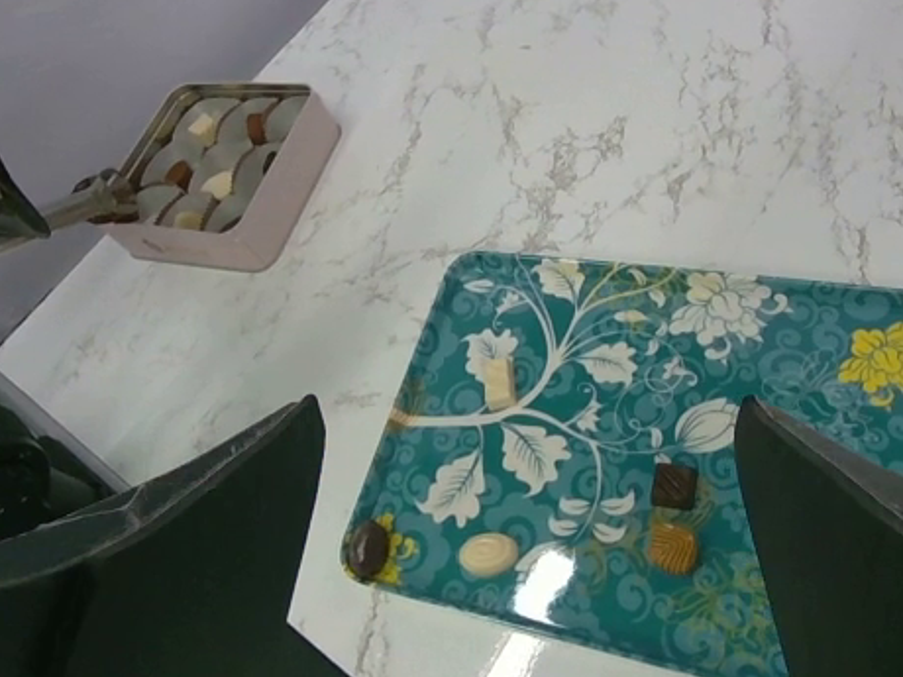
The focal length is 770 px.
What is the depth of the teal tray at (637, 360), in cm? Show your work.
Real size ≈ 26.7 cm
Edges: (621, 652), (724, 274)
Size in pixels = √((724 − 621)² + (652 − 274)²) = 392 px
Distance = focal length × real size / size in pixels = 770 × 26.7 / 392 = 52.4 cm
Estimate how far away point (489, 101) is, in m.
0.73
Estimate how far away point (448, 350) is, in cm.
59.0
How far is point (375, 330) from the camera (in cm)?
62.3
